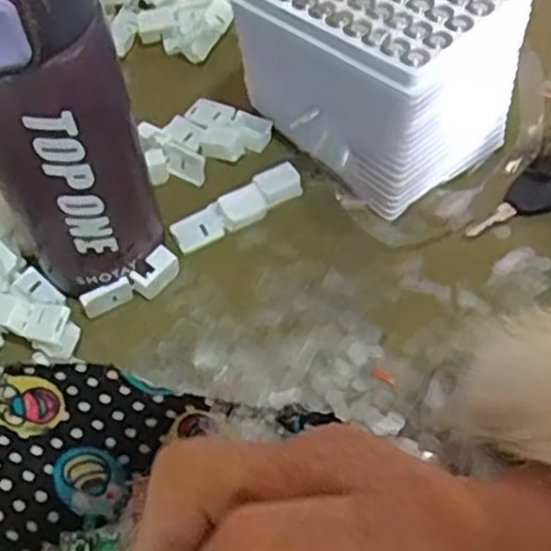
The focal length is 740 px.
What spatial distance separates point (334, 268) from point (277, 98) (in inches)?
4.31

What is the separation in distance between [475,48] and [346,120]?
0.071 m

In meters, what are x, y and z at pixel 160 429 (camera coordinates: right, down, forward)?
(-0.052, 0.070, 0.331)

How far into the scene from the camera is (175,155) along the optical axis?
44.6cm

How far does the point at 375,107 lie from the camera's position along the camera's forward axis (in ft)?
1.209

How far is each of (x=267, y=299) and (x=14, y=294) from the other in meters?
0.135

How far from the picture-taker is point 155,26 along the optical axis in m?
0.520

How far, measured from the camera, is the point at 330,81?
38.4 cm

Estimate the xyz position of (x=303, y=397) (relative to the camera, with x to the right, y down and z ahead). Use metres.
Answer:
(0.013, 0.058, 0.350)

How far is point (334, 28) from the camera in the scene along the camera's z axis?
36.6 centimetres

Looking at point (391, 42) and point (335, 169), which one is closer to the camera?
point (391, 42)

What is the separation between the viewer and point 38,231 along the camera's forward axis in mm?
363

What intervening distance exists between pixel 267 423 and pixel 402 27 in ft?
0.651

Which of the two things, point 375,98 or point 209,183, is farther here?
point 209,183

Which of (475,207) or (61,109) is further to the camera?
(475,207)

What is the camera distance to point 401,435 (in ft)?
1.119

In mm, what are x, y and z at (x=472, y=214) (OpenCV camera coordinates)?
(107, -33, 410)

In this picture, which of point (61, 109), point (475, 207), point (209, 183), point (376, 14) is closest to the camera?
point (61, 109)

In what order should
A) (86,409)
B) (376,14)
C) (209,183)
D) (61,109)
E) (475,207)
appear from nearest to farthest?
1. (61,109)
2. (86,409)
3. (376,14)
4. (475,207)
5. (209,183)

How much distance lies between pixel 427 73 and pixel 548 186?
4.86 inches

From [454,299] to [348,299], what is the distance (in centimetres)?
5.3

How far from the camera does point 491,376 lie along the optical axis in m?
0.274

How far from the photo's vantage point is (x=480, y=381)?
0.905 feet
